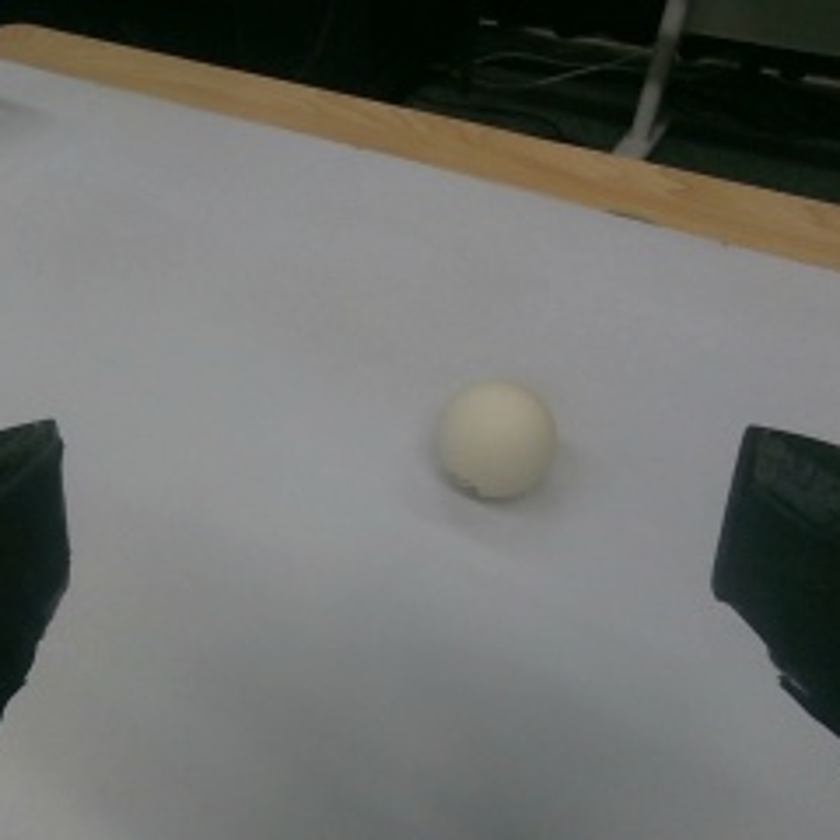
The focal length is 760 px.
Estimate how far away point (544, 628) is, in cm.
23.4
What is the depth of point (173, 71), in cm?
56.4
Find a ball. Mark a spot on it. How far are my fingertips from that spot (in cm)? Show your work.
Where the fingertips would meet: pixel (374, 463), depth ~ 11.2 cm
Ball: pixel (498, 439), depth ~ 24.3 cm
Ahead = object depth - fingertip depth = 24.3 - 11.2 = 13.1 cm
Right of the fingertips ~ 5.0 cm
Down from the fingertips ~ 0.0 cm
Straight-line distance = sqrt(ahead**2 + right**2 + down**2) = sqrt(13.1**2 + 5.0**2 + 0.0**2) = 14.0 cm
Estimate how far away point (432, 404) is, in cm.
30.0
